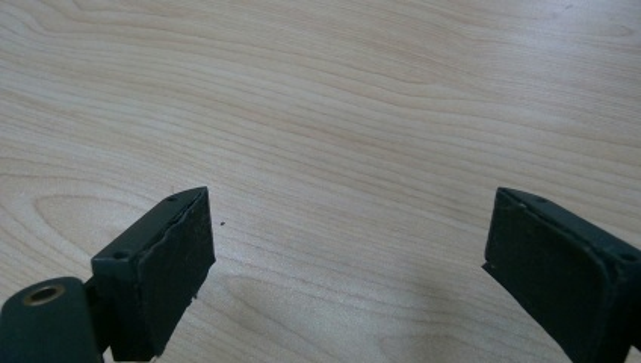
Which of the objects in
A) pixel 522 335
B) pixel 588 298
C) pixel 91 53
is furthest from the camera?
pixel 91 53

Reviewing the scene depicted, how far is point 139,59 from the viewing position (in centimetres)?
18.1

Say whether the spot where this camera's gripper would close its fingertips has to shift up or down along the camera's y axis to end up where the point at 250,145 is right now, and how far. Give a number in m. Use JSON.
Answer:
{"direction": "up", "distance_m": 0.023}

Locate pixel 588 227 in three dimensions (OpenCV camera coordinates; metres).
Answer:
(0.056, 0.010, 0.068)

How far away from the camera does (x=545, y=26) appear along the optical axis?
0.200 metres

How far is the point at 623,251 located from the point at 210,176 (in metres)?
0.131

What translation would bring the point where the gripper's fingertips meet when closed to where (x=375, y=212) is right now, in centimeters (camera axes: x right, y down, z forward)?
(1.3, 0.6, 2.0)

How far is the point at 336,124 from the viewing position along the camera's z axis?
156 millimetres

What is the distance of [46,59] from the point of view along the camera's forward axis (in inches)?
7.12

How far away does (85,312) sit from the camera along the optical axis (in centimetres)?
5.2

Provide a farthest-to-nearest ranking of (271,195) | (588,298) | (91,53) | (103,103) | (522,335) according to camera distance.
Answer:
(91,53)
(103,103)
(271,195)
(522,335)
(588,298)

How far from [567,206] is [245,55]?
172 millimetres

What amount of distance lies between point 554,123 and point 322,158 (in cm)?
11.4

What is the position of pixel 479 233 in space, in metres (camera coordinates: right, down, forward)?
(0.062, 0.020, 0.127)

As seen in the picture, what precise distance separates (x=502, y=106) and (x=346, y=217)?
0.101 m

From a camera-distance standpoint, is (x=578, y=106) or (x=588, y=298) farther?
(x=578, y=106)

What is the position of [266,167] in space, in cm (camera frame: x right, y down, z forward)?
(-2.3, -0.6, 14.4)

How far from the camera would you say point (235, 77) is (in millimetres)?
173

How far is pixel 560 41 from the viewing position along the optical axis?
0.629 ft

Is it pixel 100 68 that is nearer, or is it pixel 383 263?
pixel 383 263

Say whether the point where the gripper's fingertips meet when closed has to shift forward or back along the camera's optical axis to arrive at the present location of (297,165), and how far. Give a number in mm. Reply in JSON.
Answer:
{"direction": "forward", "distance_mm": 32}

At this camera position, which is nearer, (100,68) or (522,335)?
(522,335)

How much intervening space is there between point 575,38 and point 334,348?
220 mm

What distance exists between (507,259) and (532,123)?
0.101 meters

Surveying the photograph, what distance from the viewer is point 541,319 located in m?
0.075

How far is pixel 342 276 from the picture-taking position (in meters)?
0.118

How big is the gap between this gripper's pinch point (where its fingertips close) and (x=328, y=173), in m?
0.031
